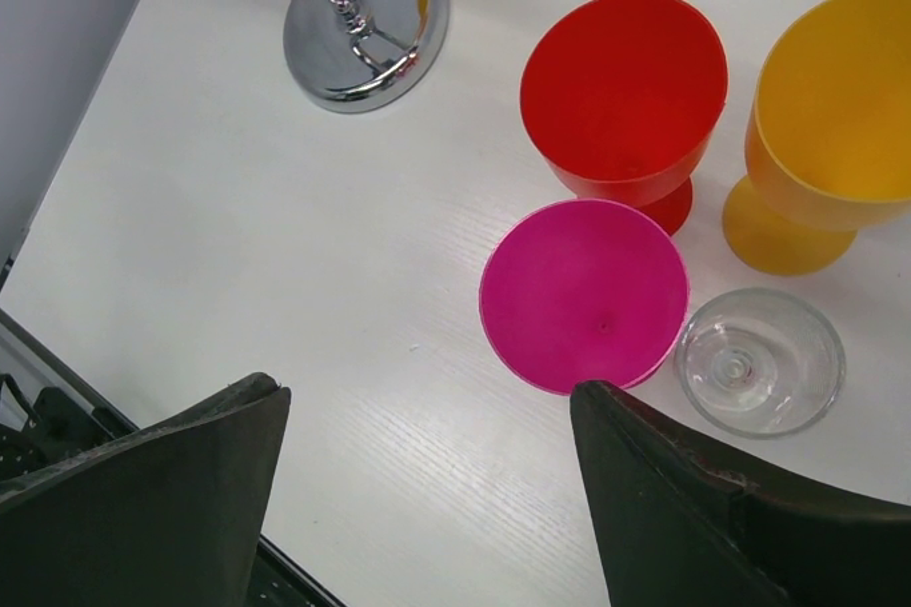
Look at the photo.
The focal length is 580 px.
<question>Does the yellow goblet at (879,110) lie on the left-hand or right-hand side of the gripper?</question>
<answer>Confirmed: right.</answer>
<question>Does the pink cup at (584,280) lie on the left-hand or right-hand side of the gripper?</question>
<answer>Confirmed: right.</answer>
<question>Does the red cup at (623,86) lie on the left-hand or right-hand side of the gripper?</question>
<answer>Confirmed: right.</answer>
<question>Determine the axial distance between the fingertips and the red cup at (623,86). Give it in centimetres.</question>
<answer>The red cup at (623,86) is 18.8 cm ahead.</answer>
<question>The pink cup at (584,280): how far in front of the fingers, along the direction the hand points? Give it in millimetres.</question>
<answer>About 131 mm.</answer>
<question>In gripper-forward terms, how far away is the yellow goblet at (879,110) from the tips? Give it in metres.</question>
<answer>0.155 m forward.</answer>
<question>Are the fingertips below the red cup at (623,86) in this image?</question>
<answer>Yes.</answer>
